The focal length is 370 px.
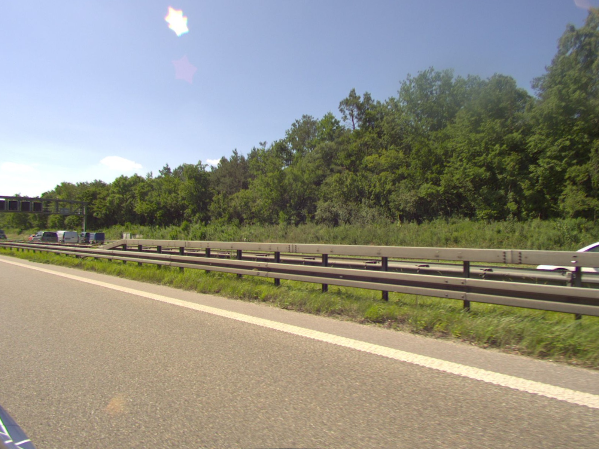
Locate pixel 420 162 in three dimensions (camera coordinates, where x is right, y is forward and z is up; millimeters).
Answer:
(11517, 36016, 5746)

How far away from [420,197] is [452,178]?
11.0 ft

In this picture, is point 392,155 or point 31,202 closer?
point 392,155

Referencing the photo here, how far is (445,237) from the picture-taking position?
28.5m

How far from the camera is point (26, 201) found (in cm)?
7073

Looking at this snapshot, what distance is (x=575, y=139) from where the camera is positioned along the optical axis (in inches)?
1067

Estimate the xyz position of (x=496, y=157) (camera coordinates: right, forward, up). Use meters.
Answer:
(15.87, 30.64, 5.25)

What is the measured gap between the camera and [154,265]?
40.7 feet

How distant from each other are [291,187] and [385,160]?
10972mm

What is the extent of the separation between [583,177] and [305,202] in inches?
1045

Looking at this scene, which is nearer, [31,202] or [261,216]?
[261,216]

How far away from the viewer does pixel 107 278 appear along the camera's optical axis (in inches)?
441

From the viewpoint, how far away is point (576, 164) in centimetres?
2930

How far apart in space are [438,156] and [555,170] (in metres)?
10.6

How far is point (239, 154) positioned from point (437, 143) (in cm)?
3684

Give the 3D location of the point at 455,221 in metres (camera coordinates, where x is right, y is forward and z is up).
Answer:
(12.80, 31.14, 0.25)

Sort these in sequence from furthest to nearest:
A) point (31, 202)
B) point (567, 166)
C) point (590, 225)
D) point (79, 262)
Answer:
point (31, 202) > point (567, 166) > point (590, 225) > point (79, 262)

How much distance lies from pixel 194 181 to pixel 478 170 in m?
41.1

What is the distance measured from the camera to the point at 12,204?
223ft

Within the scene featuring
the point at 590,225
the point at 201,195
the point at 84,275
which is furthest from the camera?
the point at 201,195

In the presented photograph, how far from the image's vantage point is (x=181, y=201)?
5876cm

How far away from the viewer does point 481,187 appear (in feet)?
108

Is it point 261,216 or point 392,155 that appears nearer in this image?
point 392,155
